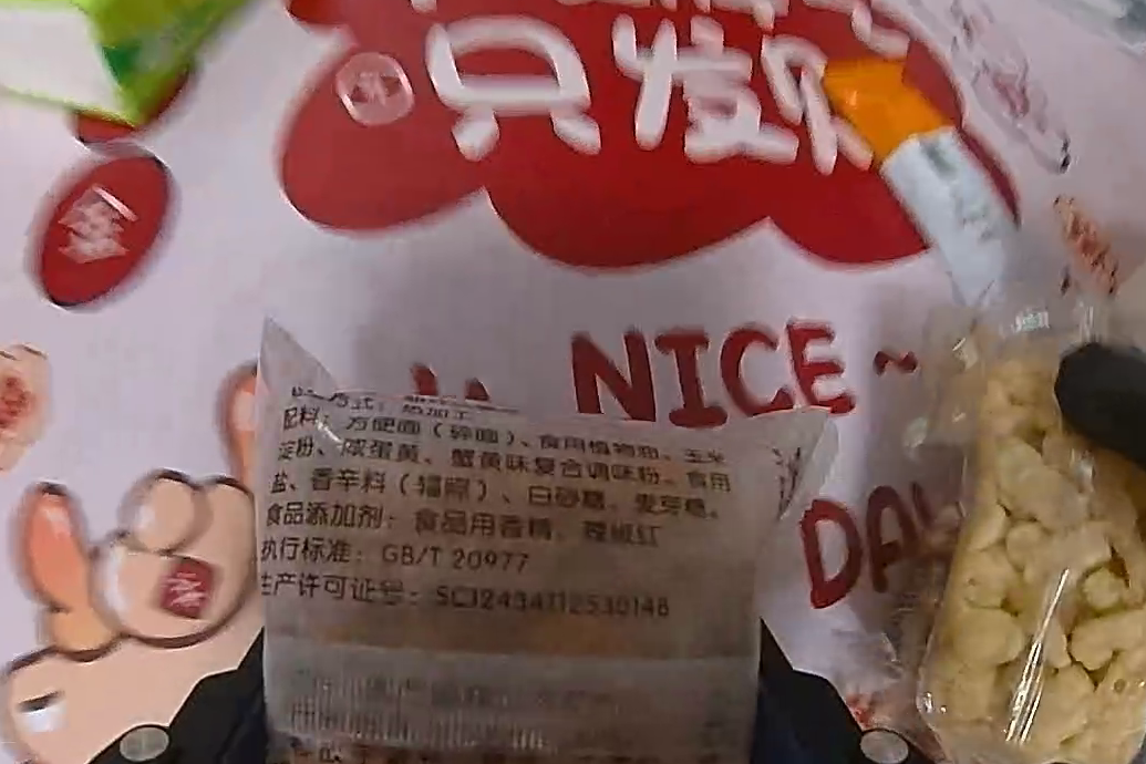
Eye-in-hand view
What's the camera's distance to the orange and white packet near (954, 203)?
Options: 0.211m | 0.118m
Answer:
0.211m
